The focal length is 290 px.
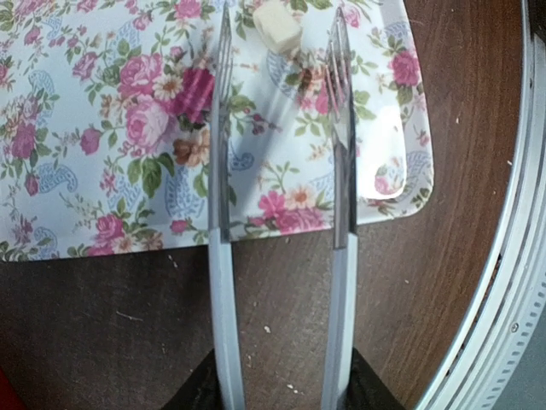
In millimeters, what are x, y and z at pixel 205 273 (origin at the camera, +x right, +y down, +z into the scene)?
(-44, 35, 161)

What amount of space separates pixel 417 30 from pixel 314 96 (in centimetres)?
10.3

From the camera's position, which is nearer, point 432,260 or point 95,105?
point 95,105

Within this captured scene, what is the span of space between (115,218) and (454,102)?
238 millimetres

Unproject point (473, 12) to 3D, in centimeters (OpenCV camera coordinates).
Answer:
(16.7, -17.5, 16.8)

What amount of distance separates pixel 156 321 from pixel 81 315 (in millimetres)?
56

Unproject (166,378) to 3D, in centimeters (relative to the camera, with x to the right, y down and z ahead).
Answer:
(-7.7, 11.2, 16.3)

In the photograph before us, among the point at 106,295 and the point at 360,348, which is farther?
the point at 360,348

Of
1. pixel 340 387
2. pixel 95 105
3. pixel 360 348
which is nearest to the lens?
pixel 340 387

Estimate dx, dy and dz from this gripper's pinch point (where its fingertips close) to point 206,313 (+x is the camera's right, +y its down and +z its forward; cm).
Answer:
(-4.6, 0.7, 7.0)

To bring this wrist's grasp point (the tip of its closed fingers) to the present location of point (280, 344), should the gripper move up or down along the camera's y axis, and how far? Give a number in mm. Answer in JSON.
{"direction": "down", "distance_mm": 30}

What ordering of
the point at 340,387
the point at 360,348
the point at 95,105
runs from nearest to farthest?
1. the point at 340,387
2. the point at 95,105
3. the point at 360,348

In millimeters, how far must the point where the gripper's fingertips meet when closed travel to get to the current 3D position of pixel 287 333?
81

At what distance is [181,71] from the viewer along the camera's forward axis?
0.143 meters

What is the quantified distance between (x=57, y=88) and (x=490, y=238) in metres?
0.329

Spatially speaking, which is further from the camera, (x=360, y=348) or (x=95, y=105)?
(x=360, y=348)

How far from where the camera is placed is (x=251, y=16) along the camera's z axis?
5.71 inches

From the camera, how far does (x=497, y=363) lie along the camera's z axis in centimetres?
20.4

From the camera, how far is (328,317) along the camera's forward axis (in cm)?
17.4

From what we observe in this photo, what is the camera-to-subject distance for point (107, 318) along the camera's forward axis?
0.154 metres

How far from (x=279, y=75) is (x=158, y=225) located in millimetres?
109

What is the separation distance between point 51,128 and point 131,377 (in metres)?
0.174

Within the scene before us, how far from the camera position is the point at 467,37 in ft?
0.556

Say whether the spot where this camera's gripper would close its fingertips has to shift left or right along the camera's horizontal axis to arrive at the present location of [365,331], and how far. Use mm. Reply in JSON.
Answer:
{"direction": "right", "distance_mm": 57}

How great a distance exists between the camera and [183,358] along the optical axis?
16.4 cm

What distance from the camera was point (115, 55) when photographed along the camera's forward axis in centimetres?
13.6

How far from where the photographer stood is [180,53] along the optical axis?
0.142 meters
